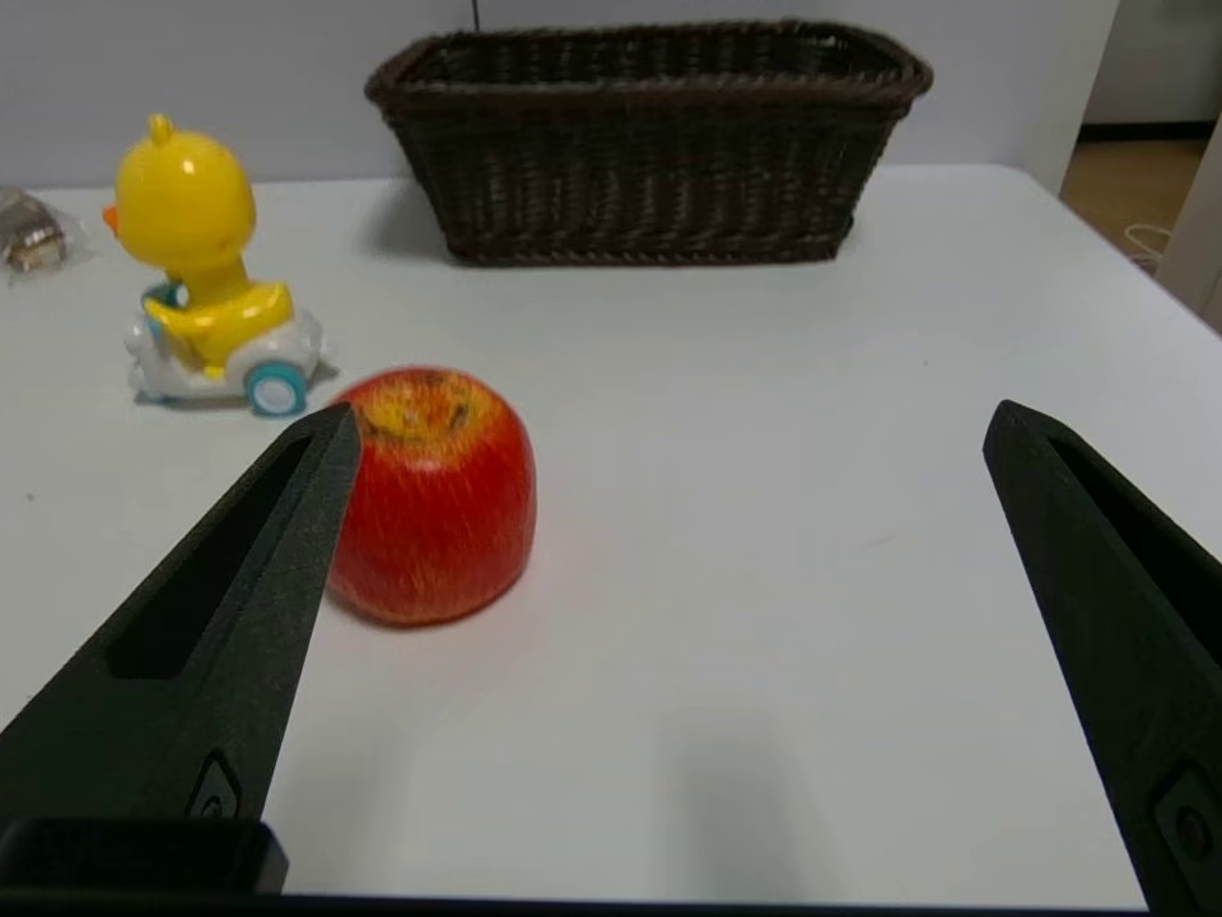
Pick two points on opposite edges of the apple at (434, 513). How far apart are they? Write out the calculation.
Physical size ≈ 8.7 cm
Edge pixels: (430, 626), (441, 369)
Size in the image = √((441 - 430)² + (626 - 369)²) = 257 px
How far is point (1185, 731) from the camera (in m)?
0.081
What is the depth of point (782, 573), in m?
0.305
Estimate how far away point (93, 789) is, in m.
0.067
